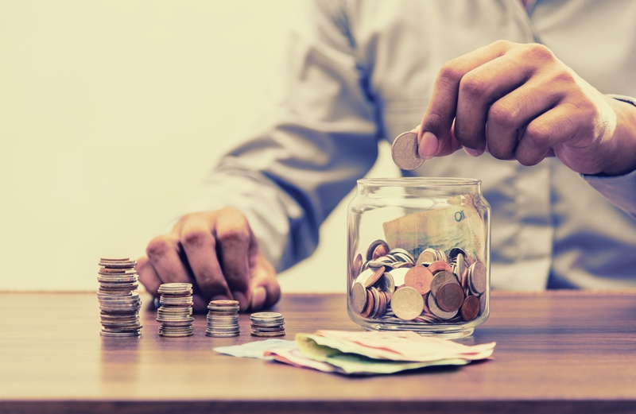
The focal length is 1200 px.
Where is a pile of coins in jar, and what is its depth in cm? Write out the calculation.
Position in the image: (417, 284)
Edges: (352, 281), (486, 289)
Span in pixels = sqrt((486 - 352)^2 + (289 - 281)^2) = 134 px
True span ≈ 8.7 cm
Distance = focal length * true span / span in pixels = 1200 * 8.7 / 134 = 77.9 cm
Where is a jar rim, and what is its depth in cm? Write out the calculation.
Position in the image: (420, 182)
Edges: (358, 182), (480, 180)
Span in pixels = sqrt((480 - 358)^2 + (182 - 180)^2) = 122 px
True span ≈ 8.2 cm
Distance = focal length * true span / span in pixels = 1200 * 8.2 / 122 = 80.7 cm
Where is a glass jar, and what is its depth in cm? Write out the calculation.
Position in the image: (418, 256)
Edges: (412, 178), (424, 334)
Span in pixels = sqrt((424 - 412)^2 + (334 - 178)^2) = 156 px
True span ≈ 10.3 cm
Distance = focal length * true span / span in pixels = 1200 * 10.3 / 156 = 79.2 cm
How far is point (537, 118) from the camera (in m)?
0.826
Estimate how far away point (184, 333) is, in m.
0.805
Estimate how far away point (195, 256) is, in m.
0.930
